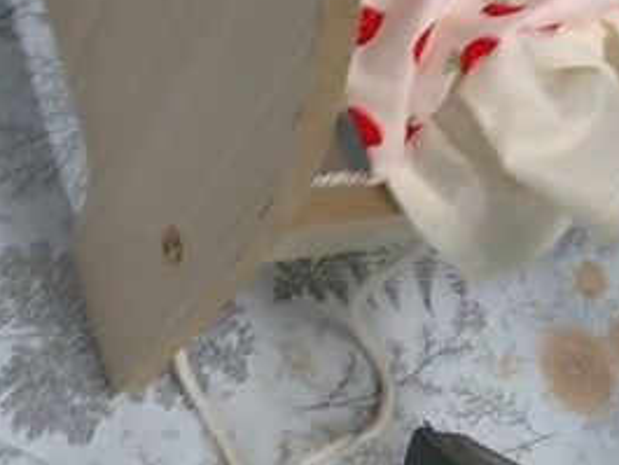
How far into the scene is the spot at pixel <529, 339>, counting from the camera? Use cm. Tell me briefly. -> The spot at pixel <529, 339> sits 51.7 centimeters from the camera.
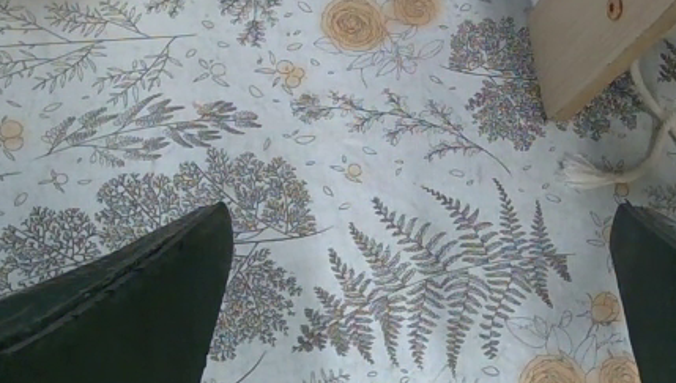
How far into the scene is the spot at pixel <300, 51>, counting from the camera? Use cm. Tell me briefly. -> The spot at pixel <300, 51> sits 39.6 centimeters from the camera.
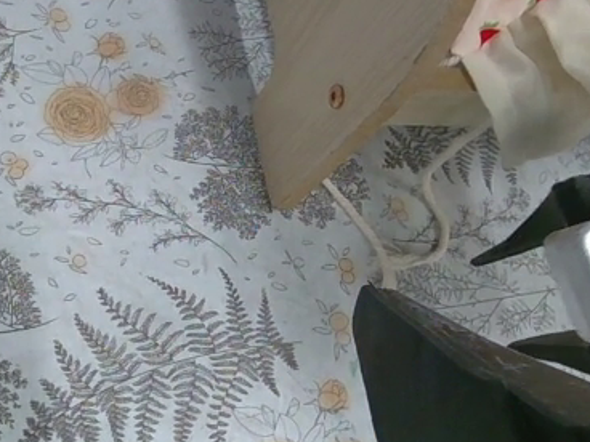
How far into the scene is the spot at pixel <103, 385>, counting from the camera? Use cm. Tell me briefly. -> The spot at pixel <103, 385> sits 34.7 centimeters from the camera.
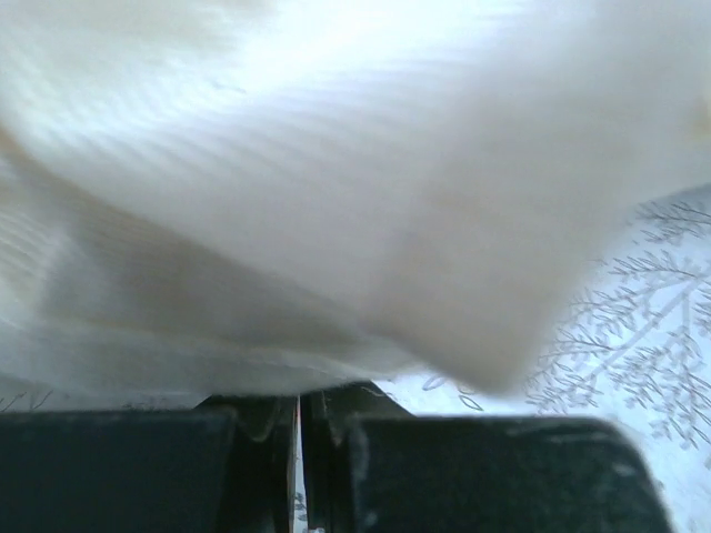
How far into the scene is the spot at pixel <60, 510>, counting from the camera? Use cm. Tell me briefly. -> The spot at pixel <60, 510> sits 2.8 centimeters from the camera.
